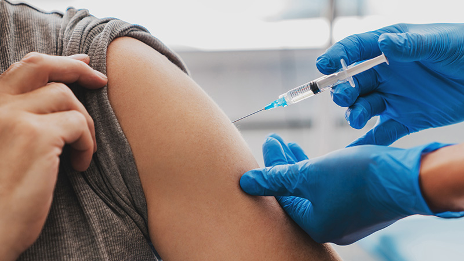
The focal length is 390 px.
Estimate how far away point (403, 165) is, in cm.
22.6
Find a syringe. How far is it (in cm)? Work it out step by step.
Location: (322, 83)
Edges: (232, 122), (385, 57)
Span in pixels = √((385 - 232)² + (122 - 57)²) = 166 px
Real span ≈ 12.5 cm
Distance from the camera = focal length · real span / span in pixels = 390 · 12.5 / 166 = 29.4 cm
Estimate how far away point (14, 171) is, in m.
0.199
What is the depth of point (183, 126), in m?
0.247
